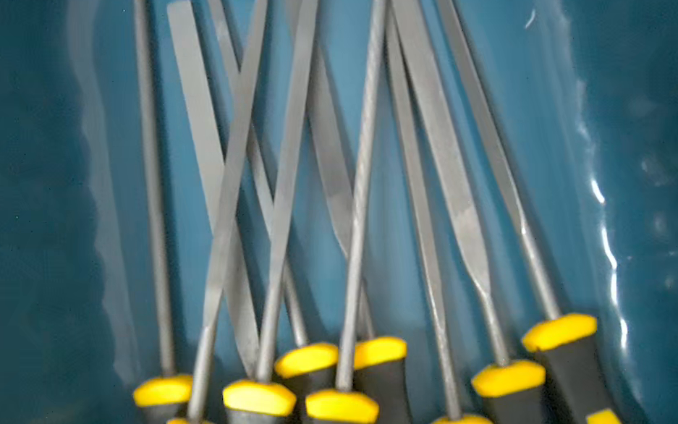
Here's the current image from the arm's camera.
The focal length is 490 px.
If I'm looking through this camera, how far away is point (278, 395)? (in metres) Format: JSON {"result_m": 0.113}
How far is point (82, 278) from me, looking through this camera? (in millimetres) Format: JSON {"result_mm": 121}
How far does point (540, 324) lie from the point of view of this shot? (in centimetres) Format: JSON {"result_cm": 12.3}
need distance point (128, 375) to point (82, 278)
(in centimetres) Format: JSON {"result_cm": 2.7}
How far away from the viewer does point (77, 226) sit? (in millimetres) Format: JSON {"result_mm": 124}
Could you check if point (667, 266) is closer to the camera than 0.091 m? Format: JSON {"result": false}
